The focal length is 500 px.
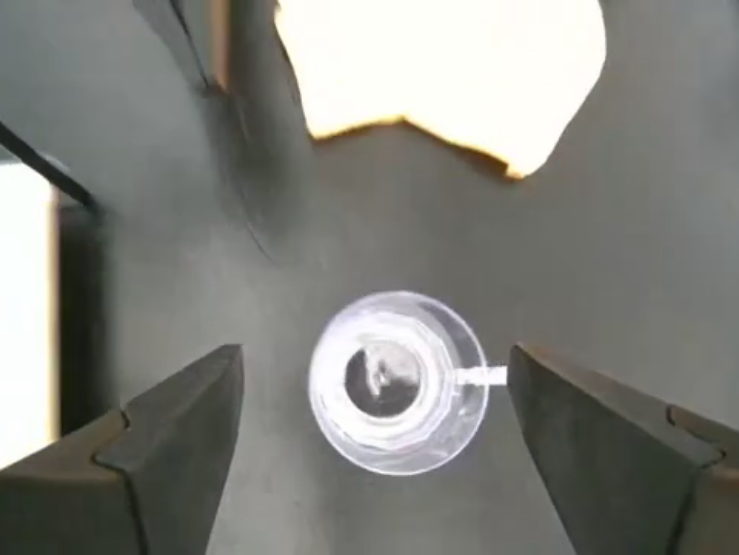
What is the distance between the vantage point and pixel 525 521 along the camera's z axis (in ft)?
0.880

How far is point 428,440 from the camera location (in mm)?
273

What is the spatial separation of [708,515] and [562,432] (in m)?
0.030

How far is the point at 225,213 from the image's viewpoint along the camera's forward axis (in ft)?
0.955

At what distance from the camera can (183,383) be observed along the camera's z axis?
8.2 cm

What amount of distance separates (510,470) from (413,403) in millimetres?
63

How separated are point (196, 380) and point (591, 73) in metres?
0.303

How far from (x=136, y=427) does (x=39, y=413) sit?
0.216 meters

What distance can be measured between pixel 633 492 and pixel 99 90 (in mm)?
343

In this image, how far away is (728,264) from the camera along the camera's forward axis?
30.1cm

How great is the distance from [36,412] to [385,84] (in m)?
0.258

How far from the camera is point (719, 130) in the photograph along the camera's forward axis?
31.6cm

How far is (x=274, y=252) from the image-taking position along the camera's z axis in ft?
0.947

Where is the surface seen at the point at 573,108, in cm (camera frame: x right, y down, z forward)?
(11.9, -9.9, 30.1)

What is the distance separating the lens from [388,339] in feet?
0.925

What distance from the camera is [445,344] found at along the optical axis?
0.930ft

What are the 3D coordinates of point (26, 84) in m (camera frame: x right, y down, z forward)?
(-0.216, -0.122, 0.298)

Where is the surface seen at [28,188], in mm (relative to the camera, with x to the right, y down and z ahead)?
(-179, -47, 248)

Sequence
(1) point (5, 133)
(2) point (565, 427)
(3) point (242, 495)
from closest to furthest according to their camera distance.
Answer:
(2) point (565, 427), (1) point (5, 133), (3) point (242, 495)

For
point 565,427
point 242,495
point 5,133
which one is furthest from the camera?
point 242,495

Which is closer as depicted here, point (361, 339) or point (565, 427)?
point (565, 427)

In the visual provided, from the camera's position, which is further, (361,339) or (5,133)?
(361,339)
